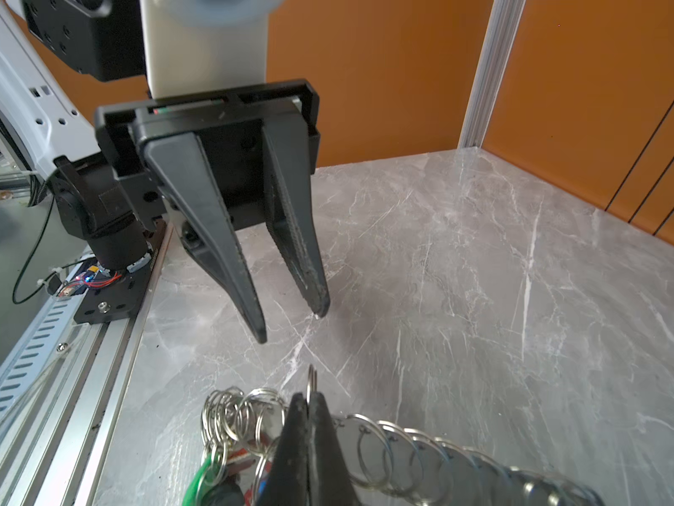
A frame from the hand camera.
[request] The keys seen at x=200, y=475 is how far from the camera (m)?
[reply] 0.190
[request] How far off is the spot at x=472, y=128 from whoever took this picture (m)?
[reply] 0.770
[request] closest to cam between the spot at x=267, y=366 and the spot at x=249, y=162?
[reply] spot at x=249, y=162
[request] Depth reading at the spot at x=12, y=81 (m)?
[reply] 0.241
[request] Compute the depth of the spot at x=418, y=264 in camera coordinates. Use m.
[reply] 0.402
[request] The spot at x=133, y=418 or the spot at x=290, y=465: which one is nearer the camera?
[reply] spot at x=290, y=465
